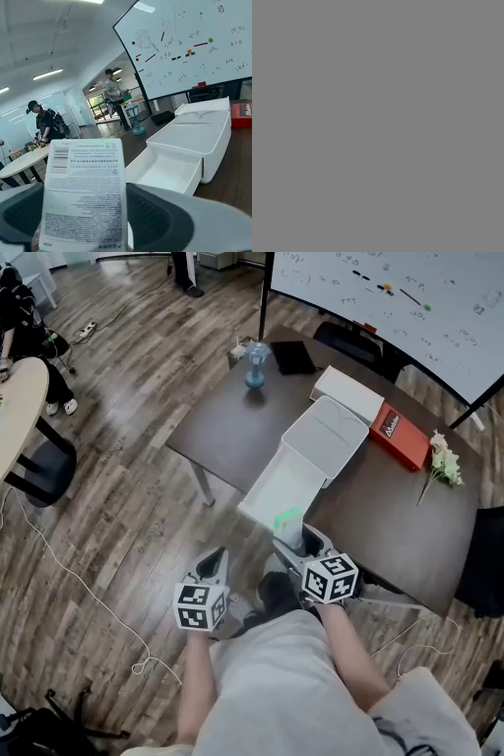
Estimate the camera's range to the spot at pixel (x=30, y=131). [feet] A rough figure will do. Number only.
Answer: 11
Is the spot at pixel (x=118, y=60) nearer the camera than the spot at pixel (x=140, y=171), or is it the reverse?
Answer: spot at pixel (x=140, y=171)
need distance the spot at pixel (x=118, y=60) to the small package at (x=83, y=195)
[feet] A rough figure will do. Number only.
Answer: 14
So how far is the spot at pixel (x=56, y=89) from the spot at pixel (x=29, y=127)? [feet] A rough figure will do. Number only.
Answer: 7
What is the direct line distance between the spot at pixel (x=26, y=128) and the spot at pixel (x=52, y=126)? [feet] A rough figure will do. Number only.
Answer: 11
Is the spot at pixel (x=52, y=126) nearer than 8 ft to the camera or not? Write 1 for yes and 0 for no.
Answer: 1
Compare the spot at pixel (x=29, y=127) with the small package at (x=83, y=195): which one is closer to the camera?
Answer: small package at (x=83, y=195)
